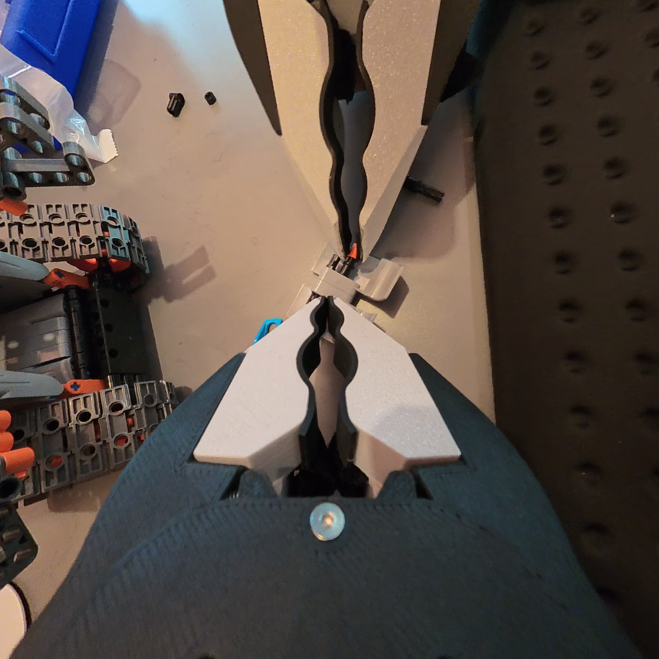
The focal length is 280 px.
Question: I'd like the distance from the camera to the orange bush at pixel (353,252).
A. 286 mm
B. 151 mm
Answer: B. 151 mm

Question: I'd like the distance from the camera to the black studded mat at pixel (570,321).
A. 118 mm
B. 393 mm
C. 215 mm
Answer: A. 118 mm

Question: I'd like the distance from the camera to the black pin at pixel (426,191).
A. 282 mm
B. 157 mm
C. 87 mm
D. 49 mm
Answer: B. 157 mm

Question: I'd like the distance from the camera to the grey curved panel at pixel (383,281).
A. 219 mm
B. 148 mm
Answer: B. 148 mm

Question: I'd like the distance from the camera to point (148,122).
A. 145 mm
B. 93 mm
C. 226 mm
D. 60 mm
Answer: C. 226 mm

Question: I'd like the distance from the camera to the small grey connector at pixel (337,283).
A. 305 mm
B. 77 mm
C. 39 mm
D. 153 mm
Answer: D. 153 mm

